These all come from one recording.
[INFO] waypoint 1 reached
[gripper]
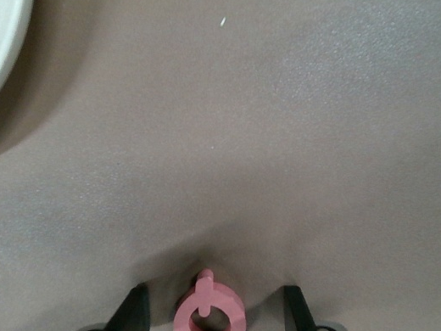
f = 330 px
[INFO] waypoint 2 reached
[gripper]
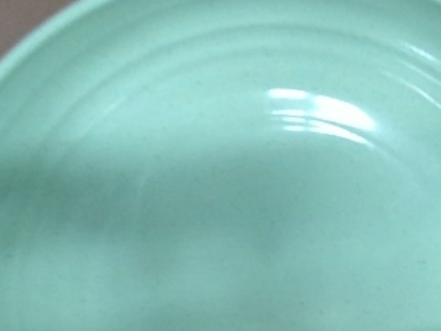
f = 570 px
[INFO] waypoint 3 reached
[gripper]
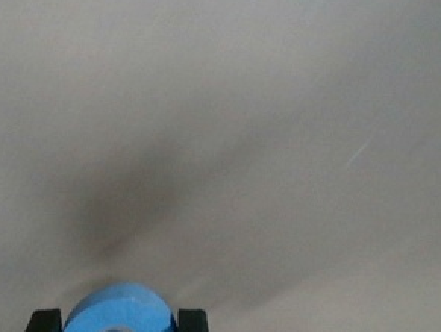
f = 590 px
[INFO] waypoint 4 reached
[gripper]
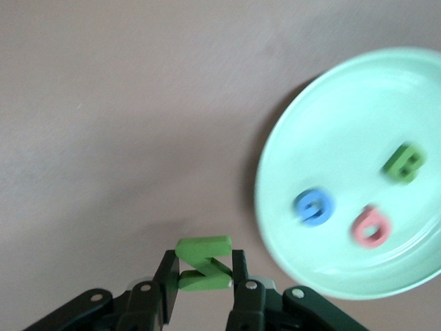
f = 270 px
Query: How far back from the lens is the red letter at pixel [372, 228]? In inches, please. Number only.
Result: 9.3
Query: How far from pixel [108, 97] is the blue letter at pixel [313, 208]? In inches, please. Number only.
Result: 7.4
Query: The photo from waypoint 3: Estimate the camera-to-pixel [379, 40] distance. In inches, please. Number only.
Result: 6.8
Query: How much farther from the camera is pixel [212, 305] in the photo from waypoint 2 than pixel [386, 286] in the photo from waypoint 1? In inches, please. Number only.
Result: 1.0
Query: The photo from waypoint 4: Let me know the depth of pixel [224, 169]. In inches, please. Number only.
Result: 8.7
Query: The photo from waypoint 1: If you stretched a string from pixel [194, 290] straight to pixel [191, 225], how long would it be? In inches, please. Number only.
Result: 1.1
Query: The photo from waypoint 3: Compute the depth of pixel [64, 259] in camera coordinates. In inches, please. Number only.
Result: 7.0
